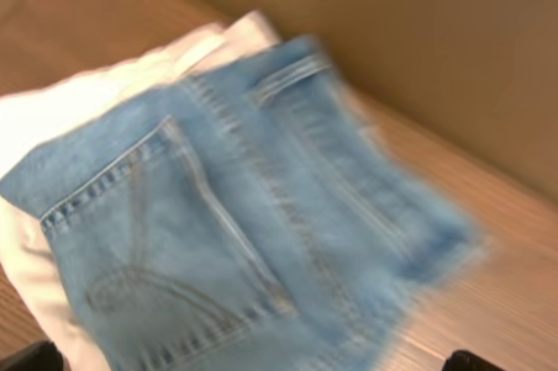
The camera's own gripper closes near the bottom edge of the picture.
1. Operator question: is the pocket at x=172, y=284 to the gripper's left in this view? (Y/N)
Y.
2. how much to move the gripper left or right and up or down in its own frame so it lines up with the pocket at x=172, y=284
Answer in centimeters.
5.0 cm to the left / 6.9 cm down.
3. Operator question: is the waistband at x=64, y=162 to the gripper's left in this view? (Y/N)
Y.
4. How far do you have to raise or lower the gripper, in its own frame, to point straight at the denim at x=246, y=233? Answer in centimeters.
4.4 cm down.
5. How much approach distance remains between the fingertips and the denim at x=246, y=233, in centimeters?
15.1 cm.
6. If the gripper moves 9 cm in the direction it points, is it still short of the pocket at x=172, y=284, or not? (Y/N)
Y.
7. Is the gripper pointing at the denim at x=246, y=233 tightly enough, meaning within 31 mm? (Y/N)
N.
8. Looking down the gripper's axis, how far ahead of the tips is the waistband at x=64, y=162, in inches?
6.7 in.
